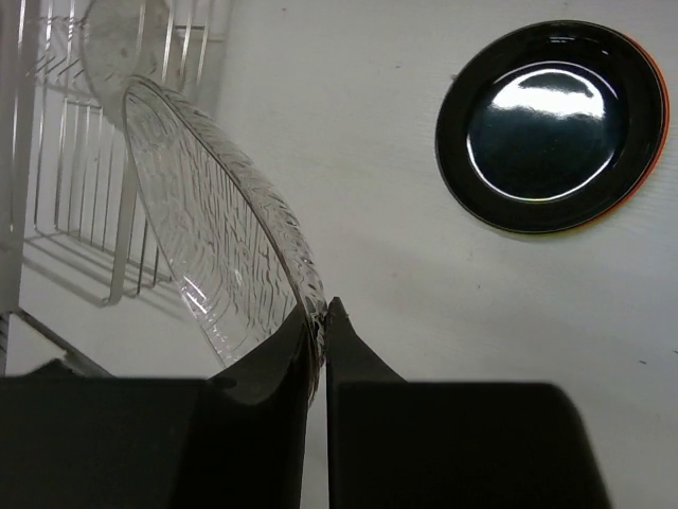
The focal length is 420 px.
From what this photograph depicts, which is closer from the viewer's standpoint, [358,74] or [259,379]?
[259,379]

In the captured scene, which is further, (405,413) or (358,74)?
(358,74)

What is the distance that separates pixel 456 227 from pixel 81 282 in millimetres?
604

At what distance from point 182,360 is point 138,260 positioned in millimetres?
156

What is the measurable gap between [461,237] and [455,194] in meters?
0.044

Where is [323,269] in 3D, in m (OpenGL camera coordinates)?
(-0.016, -0.009, -0.433)

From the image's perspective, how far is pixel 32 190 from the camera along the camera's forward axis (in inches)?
28.54

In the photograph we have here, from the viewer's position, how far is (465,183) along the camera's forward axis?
0.330 meters

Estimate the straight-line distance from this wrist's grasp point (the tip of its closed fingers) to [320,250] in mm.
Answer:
285

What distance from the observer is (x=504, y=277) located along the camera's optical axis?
1.130 feet

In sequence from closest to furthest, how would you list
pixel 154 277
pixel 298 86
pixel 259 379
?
pixel 259 379 < pixel 298 86 < pixel 154 277

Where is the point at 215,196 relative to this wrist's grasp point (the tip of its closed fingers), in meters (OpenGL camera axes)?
(-0.049, 0.045, -0.036)

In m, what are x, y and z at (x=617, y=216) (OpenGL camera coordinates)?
(0.205, 0.032, -0.302)

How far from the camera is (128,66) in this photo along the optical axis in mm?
426

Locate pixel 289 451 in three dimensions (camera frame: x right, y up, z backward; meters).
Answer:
(-0.008, -0.029, -0.064)

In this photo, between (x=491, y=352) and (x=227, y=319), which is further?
(x=491, y=352)

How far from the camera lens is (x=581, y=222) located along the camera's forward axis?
291 millimetres

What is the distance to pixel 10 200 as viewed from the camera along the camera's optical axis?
74.2 cm

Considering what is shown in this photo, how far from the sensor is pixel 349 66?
40.2 cm

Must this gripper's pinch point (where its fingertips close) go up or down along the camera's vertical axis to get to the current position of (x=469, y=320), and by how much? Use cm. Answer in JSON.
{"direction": "down", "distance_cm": 3.6}

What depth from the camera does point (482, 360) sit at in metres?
0.358

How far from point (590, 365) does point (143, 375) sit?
560 mm

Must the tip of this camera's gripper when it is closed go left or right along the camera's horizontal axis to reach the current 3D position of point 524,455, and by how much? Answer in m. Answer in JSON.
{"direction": "right", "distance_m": 0.020}

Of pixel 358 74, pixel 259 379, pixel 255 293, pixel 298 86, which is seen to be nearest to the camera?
pixel 259 379

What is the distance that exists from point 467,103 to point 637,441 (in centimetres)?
28.5

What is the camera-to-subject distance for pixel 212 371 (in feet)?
1.719

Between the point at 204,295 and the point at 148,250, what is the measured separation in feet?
1.370
